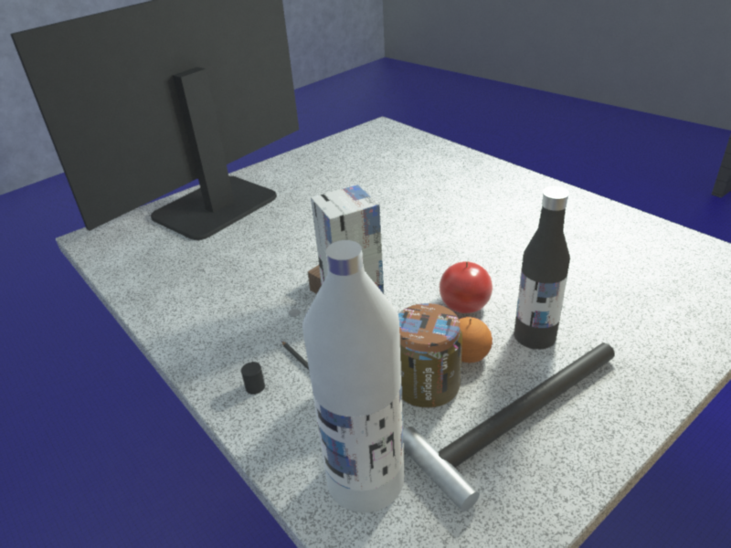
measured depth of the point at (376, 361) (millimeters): 511
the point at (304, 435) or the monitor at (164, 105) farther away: monitor at (164, 105)
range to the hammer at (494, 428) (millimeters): 686
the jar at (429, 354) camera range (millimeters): 692
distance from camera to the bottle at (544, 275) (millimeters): 749
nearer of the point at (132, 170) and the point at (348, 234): point at (348, 234)
